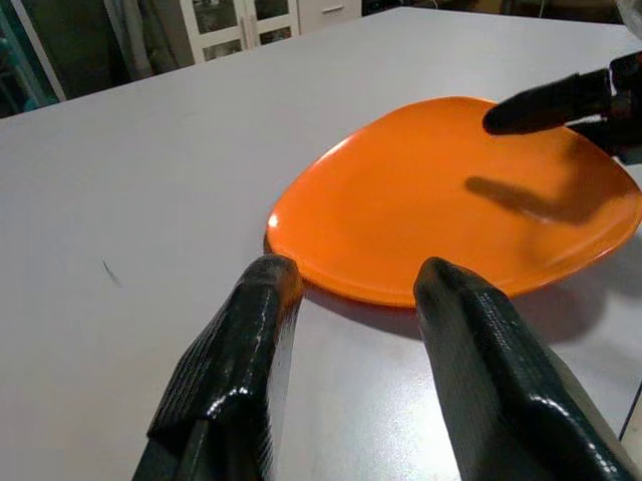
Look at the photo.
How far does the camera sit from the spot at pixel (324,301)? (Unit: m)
0.246 m.
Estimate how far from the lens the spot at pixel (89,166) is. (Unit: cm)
42.4 cm.
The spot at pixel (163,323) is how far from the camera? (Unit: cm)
24.6 cm.
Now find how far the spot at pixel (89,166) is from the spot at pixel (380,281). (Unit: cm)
34.6 cm.
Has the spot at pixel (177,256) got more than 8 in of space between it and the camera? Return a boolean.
True
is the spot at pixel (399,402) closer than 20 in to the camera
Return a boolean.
True
